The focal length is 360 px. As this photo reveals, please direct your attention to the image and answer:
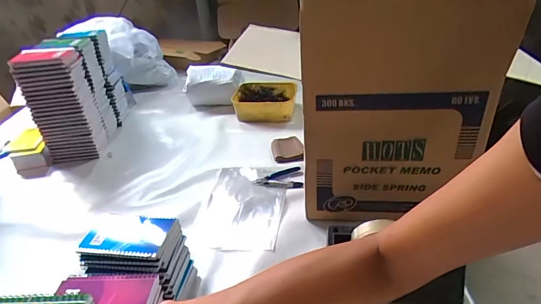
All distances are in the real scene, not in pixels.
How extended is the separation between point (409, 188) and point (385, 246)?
36.0cm

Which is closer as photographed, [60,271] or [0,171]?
[60,271]

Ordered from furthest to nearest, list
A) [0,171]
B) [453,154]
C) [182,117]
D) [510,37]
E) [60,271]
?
1. [182,117]
2. [0,171]
3. [60,271]
4. [453,154]
5. [510,37]

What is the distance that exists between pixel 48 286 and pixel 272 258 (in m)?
0.42

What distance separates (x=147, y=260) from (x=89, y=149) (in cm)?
62.0

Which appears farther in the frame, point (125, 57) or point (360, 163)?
point (125, 57)

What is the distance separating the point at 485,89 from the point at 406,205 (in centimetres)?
24.8

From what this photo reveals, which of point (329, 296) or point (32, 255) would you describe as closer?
point (329, 296)

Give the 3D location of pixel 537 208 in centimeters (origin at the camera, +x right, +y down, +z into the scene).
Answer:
(18.7, 4.0, 25.1)

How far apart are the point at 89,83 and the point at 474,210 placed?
103.6cm

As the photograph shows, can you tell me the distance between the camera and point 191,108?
128.6 cm

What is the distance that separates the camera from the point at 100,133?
1056mm

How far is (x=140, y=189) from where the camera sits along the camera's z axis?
894 mm

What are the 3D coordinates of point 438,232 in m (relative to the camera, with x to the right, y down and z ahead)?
(0.139, 0.067, 0.298)

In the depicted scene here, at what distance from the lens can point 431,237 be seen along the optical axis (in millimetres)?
303

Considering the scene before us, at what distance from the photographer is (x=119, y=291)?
484 mm

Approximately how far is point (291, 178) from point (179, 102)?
25.24 inches

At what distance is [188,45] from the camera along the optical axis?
1.61 meters

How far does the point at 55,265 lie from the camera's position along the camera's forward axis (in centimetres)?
69.8

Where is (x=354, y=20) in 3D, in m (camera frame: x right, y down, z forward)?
(0.124, -0.195, 0.533)

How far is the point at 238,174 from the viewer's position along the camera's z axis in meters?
0.89

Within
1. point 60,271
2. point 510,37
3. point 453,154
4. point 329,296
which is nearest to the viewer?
point 329,296

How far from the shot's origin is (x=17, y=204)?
876 millimetres
